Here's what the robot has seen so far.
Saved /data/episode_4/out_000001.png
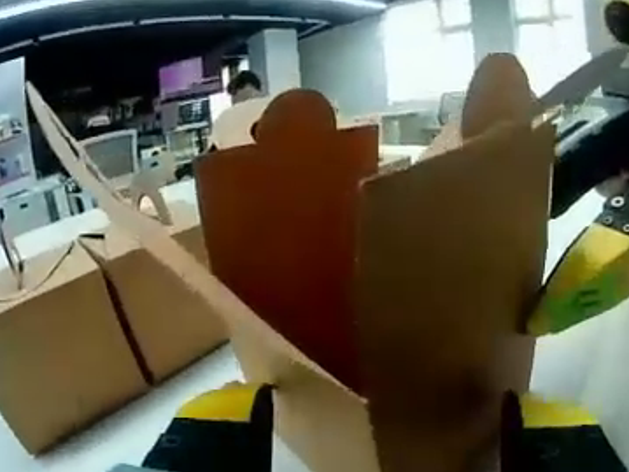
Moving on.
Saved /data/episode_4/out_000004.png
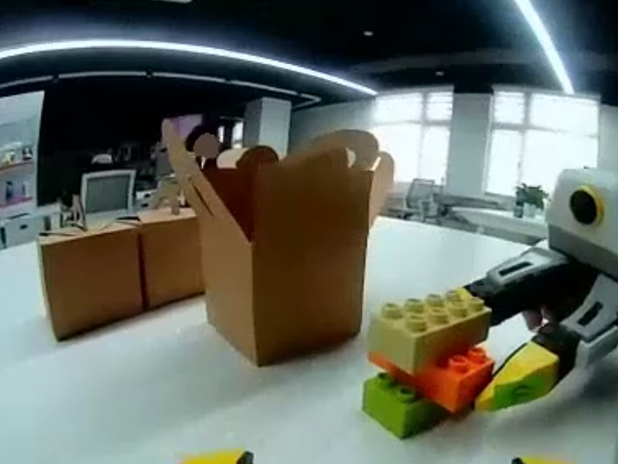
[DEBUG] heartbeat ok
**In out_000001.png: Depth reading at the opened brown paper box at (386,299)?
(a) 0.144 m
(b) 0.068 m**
b

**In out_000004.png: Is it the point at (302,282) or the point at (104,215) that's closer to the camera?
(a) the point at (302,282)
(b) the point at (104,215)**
a

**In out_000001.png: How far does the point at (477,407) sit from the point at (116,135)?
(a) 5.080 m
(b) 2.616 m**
b

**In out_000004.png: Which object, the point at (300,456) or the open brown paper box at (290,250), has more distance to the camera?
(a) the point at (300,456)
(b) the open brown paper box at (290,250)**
b

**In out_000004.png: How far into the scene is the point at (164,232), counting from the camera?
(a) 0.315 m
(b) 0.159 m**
a

